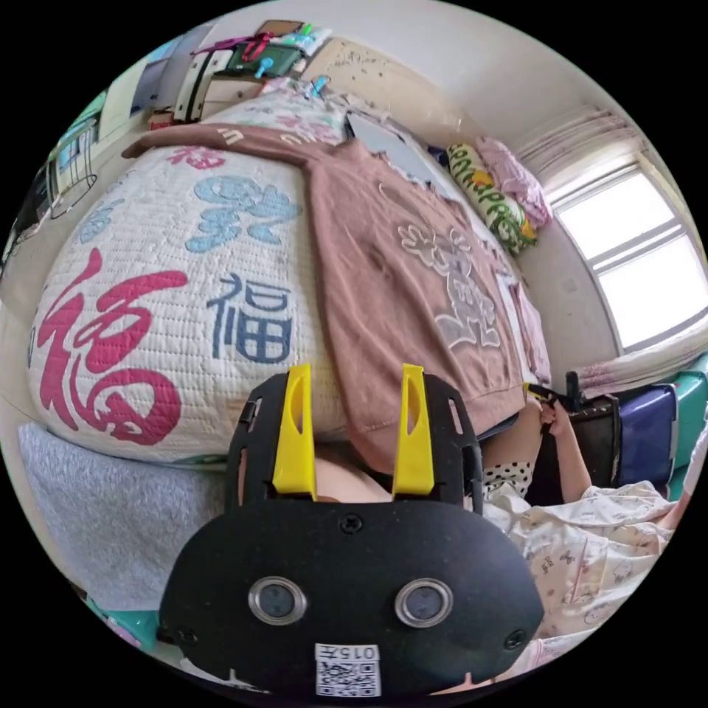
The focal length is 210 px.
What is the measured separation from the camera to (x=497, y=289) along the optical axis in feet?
2.427

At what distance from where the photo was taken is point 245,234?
0.878 feet

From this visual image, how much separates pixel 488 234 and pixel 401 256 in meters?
1.643

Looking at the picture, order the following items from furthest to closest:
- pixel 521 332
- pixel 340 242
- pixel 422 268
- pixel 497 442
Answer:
pixel 521 332
pixel 497 442
pixel 422 268
pixel 340 242

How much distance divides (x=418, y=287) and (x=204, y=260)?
0.386 metres

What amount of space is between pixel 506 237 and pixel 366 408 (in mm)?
2343

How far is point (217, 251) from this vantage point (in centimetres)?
23.3

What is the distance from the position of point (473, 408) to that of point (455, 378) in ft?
0.312

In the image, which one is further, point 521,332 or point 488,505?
point 521,332

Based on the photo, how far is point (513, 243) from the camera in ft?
5.172

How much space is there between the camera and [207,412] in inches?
7.94

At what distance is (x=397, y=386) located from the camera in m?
0.309

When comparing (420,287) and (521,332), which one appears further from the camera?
(521,332)

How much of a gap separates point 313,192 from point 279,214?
10.0 centimetres

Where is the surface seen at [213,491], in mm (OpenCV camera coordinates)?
(-224, 206, 240)

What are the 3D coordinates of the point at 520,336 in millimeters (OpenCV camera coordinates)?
(847, -123, 862)

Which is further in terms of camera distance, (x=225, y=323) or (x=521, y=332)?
(x=521, y=332)

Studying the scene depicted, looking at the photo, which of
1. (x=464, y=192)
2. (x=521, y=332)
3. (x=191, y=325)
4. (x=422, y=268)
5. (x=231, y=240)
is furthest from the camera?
(x=464, y=192)

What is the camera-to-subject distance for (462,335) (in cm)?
46.6

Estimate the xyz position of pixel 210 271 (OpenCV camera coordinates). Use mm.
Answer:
(-193, -119, 219)

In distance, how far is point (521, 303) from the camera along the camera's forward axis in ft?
3.164

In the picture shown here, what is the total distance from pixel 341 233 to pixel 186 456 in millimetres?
472

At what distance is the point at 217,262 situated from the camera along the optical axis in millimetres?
228
